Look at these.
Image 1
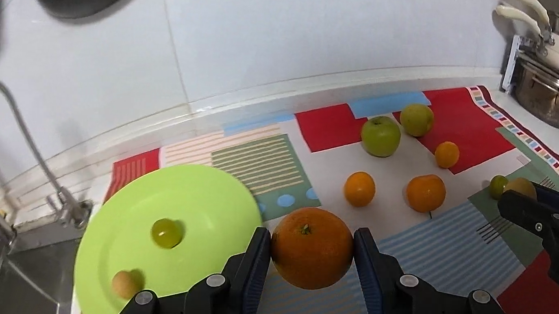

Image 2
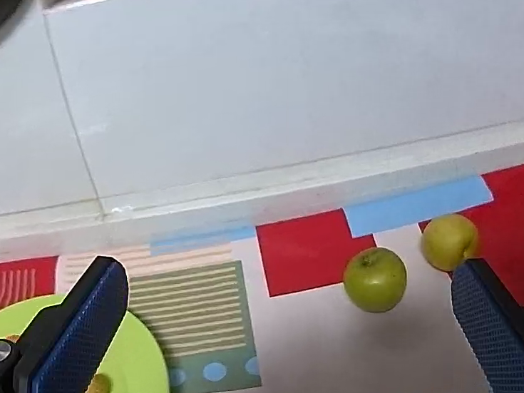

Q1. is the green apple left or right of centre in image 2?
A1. Right

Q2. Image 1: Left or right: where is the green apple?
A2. Right

